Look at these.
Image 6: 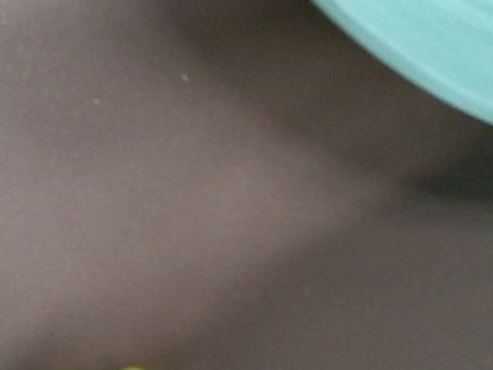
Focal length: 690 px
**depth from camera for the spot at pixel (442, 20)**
4.9 inches

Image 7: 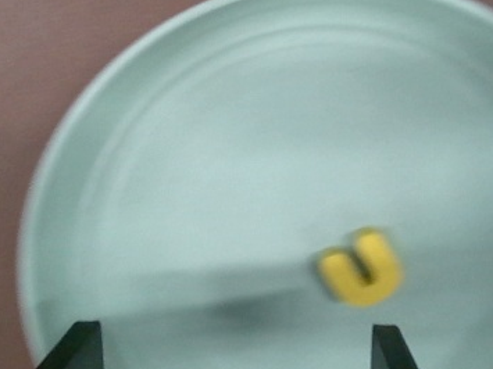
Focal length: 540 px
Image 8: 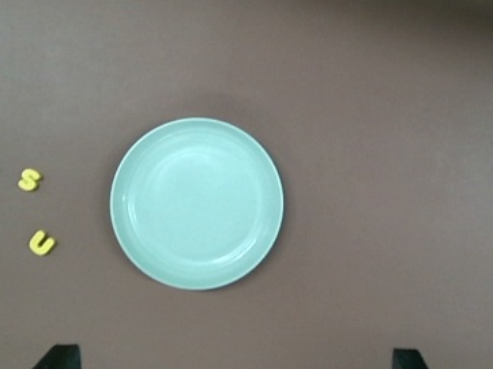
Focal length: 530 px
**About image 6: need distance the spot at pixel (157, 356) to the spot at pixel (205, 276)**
0.8 inches

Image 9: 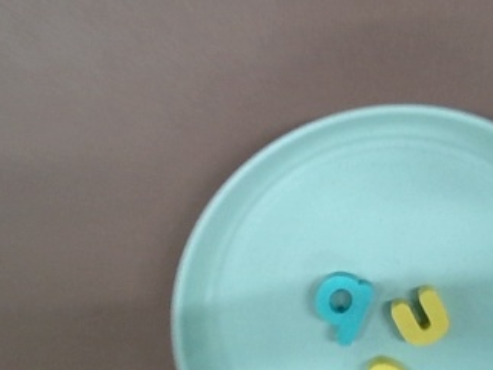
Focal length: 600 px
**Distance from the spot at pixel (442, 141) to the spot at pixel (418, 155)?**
0.5 inches

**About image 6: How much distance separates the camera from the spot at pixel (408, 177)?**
5.8 inches

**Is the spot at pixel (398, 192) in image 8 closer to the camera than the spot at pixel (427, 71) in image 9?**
no

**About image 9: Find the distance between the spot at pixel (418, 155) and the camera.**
10.1 inches

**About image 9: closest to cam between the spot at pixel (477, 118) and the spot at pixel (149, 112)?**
the spot at pixel (477, 118)

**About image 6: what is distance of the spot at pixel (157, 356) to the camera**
5.8 inches

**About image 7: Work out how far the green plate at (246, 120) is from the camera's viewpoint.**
7.1 inches

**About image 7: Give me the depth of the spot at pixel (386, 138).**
7.1 inches

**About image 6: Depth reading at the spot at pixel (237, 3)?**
5.3 inches

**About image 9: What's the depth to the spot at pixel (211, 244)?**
10.6 inches

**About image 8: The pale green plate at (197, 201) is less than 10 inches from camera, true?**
no

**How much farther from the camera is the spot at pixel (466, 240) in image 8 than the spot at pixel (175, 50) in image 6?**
20.0 inches

